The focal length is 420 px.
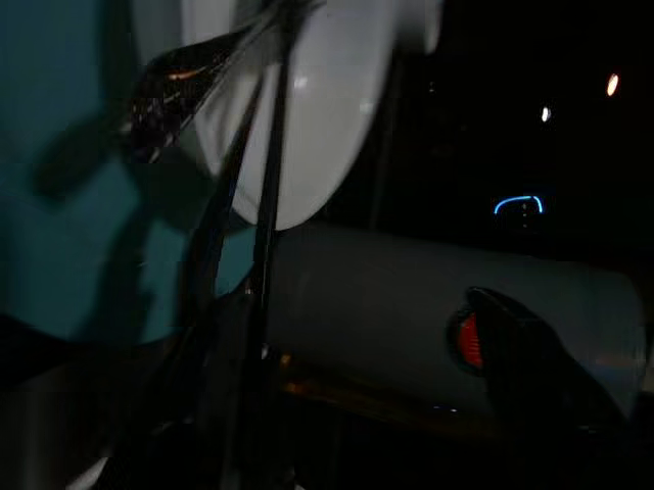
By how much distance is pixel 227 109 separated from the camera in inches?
5.48

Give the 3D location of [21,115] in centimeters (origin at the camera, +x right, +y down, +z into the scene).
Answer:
(-7.7, -3.1, 10.5)

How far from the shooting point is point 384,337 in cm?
26.7

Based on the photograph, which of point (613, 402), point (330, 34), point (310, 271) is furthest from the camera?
point (310, 271)

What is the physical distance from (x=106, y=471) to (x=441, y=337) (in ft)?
0.735

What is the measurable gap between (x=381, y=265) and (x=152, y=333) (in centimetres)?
17.6

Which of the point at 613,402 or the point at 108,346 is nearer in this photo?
the point at 613,402

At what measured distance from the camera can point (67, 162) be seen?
118 mm

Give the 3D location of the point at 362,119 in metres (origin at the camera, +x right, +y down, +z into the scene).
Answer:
(0.020, -0.067, 0.235)

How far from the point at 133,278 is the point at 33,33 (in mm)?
79

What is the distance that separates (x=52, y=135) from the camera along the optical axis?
0.368 ft

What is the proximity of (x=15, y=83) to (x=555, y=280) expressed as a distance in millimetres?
291

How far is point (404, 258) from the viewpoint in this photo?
29.8cm

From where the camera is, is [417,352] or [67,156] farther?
[417,352]

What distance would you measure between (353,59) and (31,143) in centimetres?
16.4

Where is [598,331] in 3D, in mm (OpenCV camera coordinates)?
(160, 55, 244)

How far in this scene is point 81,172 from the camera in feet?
0.400

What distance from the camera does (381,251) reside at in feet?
0.997

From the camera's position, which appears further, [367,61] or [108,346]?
[367,61]

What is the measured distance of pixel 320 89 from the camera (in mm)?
219

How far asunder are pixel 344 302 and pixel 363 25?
0.168m

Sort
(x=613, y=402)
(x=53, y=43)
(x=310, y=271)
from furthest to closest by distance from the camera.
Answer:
(x=310, y=271)
(x=53, y=43)
(x=613, y=402)

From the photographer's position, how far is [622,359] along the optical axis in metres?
0.234
